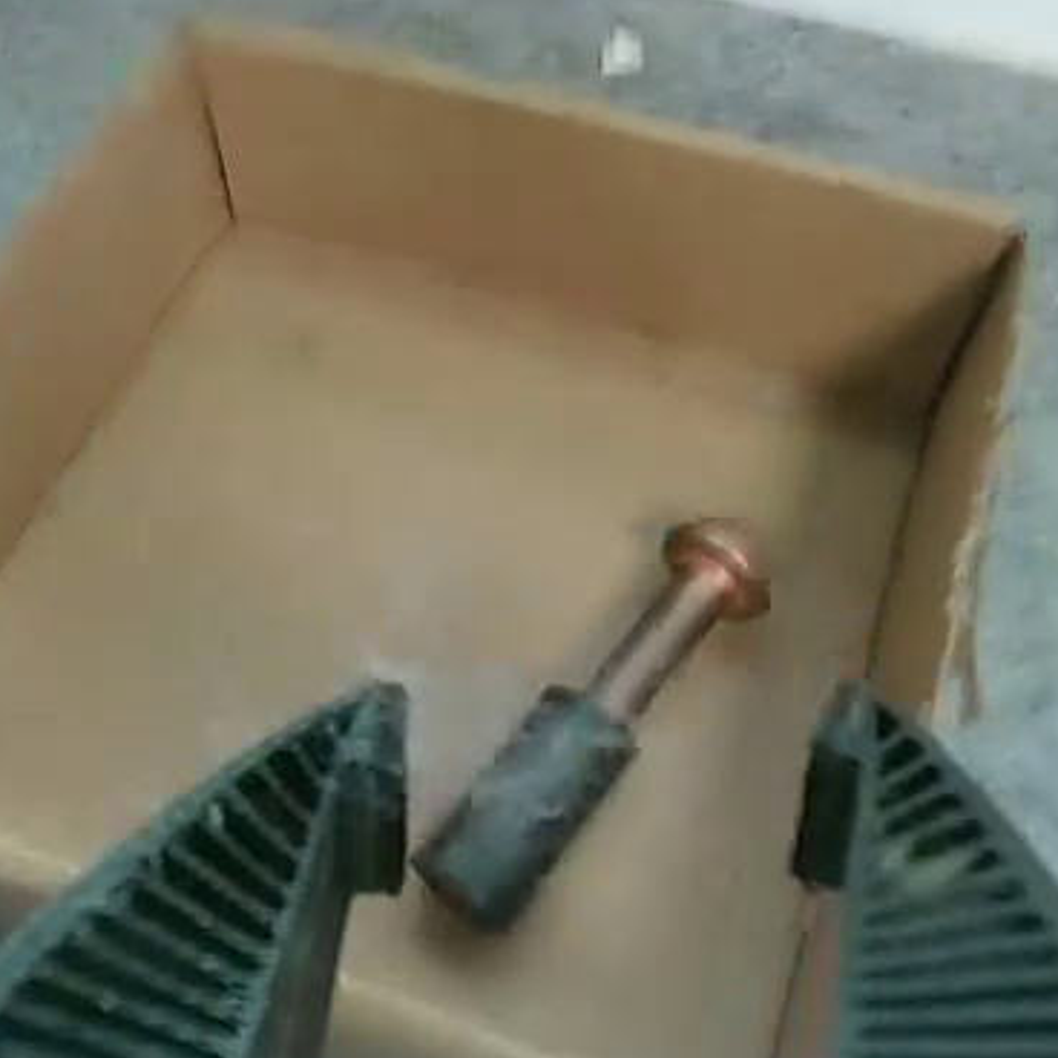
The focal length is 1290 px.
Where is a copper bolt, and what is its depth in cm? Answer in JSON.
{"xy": [711, 556], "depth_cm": 22.1}
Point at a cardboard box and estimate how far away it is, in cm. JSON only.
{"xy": [346, 378], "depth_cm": 25.7}
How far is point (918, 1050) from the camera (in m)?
0.080
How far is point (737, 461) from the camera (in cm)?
24.5
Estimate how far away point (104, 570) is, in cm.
23.3
